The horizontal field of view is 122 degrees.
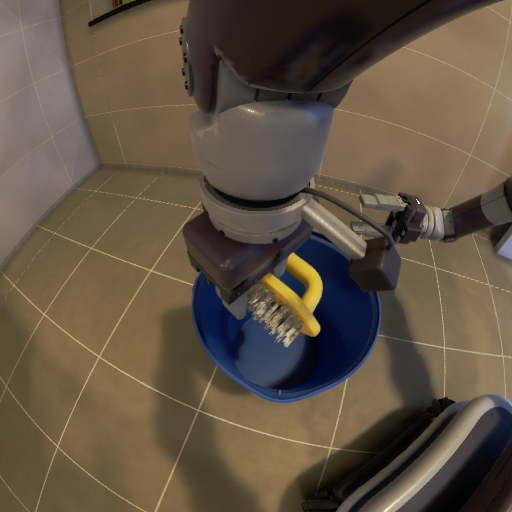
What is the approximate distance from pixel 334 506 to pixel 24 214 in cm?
146.6

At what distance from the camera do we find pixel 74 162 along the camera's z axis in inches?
37.91

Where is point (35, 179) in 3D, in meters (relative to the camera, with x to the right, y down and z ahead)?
(-1.045, -0.363, 0.761)

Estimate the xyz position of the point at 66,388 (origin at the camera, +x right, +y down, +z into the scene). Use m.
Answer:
(-0.502, 0.351, 0.430)

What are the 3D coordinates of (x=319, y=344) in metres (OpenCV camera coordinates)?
(0.150, 0.209, 0.531)

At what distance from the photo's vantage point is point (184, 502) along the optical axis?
29.6 cm

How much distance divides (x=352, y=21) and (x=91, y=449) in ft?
2.36

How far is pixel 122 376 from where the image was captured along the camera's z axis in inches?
18.74

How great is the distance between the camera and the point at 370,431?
39.6 centimetres

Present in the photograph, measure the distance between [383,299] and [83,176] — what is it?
1510mm

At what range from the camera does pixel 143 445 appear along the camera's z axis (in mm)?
375

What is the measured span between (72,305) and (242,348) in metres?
0.55

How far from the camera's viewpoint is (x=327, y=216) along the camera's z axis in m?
0.13

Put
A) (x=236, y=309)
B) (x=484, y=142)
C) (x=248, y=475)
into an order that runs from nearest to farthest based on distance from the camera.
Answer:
(x=236, y=309) < (x=248, y=475) < (x=484, y=142)

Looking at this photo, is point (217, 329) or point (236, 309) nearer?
point (236, 309)

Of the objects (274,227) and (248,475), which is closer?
(274,227)

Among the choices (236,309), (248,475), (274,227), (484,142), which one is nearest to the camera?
(274,227)

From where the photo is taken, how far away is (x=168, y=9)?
18.35 inches

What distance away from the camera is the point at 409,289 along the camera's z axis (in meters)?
0.63

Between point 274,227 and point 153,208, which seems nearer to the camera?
point 274,227

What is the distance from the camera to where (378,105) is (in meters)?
0.66

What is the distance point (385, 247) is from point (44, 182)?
4.445 ft

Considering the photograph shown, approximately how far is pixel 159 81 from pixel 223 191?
0.94m
